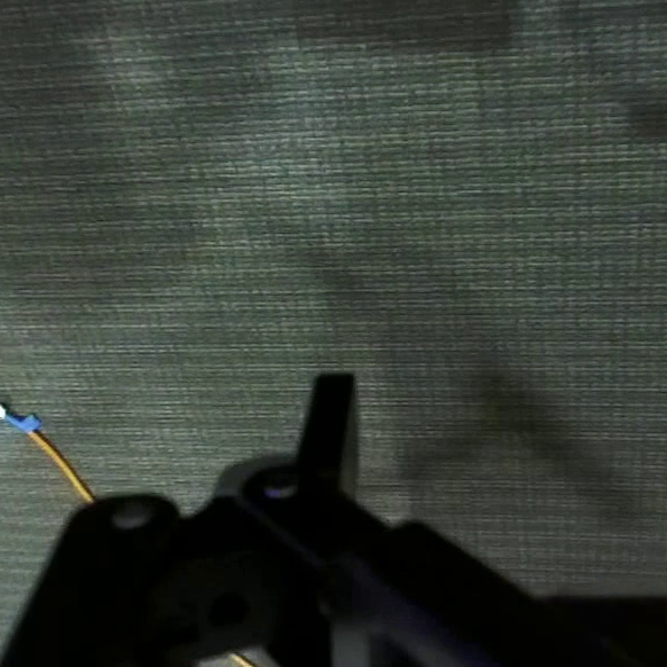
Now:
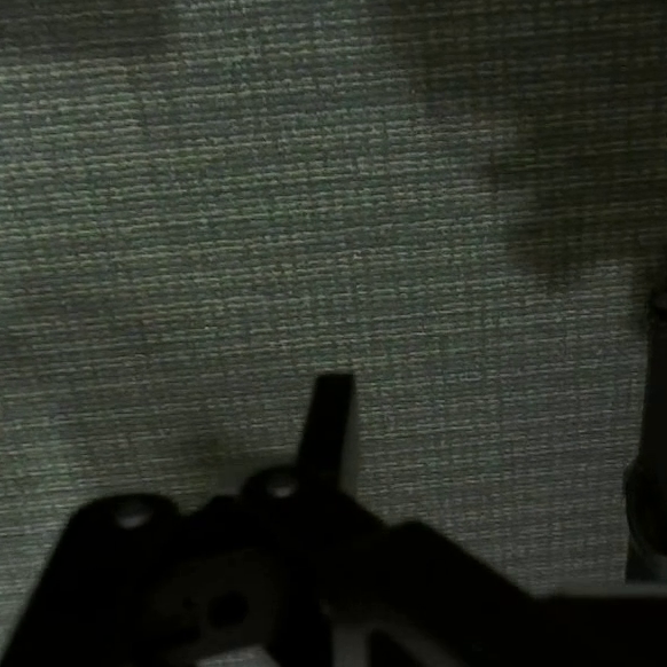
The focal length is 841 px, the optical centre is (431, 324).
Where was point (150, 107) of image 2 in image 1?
[489, 93]
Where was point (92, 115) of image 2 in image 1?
[441, 98]
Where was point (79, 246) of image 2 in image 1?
[413, 206]
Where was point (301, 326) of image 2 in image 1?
[587, 286]
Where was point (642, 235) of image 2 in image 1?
out of view
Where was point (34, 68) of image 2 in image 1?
[402, 58]
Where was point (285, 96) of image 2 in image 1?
[605, 87]
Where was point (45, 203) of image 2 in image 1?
[392, 168]
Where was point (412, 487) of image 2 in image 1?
[663, 437]
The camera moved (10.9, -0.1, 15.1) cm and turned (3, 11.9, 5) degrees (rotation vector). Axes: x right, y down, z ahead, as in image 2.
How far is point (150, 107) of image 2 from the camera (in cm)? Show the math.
In image 1: (489, 93)
Lens distortion: small
Corrected for the turn = (489, 93) rotated by (-3, -11.9, -5) degrees = (296, 141)
Shift in x = 296 - 150 = 146 px
Pixels from centre = 296 - 431 = -135 px
Depth = (focal length * move right - pixels from centre * move ahead) / shift = (841 * 10.9 - (-135) * 15.1) / 146 = (9166.9 - (-2038.5)) / 146 = 11205.4 / 146 = 76.7 cm
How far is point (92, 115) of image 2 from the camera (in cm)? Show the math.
In image 1: (441, 98)
Lens distortion: small
Corrected for the turn = (441, 98) rotated by (-3, -11.9, -5) degrees = (247, 148)
Shift in x = 247 - 92 = 155 px
Pixels from centre = 247 - 431 = -184 px
Depth = (focal length * move right - pixels from centre * move ahead) / shift = (841 * 10.9 - (-184) * 15.1) / 155 = (9166.9 - (-2778.4)) / 155 = 11945.3 / 155 = 77.1 cm
